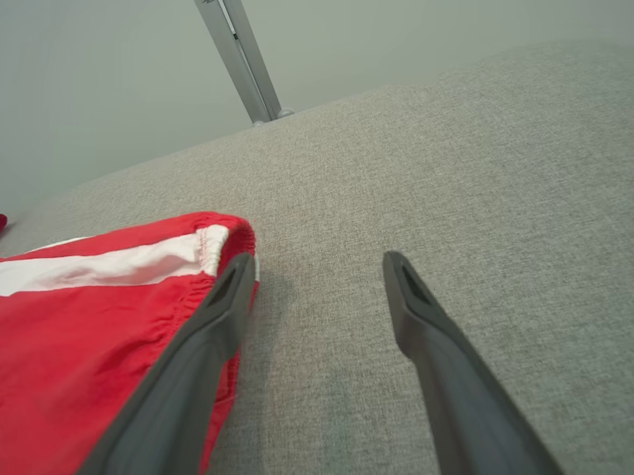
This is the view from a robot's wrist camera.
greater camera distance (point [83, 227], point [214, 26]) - point [214, 26]
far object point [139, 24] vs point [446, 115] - point [139, 24]
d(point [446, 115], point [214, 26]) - 45.0 centimeters
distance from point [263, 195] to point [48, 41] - 56.3 centimeters
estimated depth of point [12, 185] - 69.1 centimeters
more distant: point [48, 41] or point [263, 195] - point [48, 41]
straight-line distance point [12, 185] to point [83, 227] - 63.0 centimeters
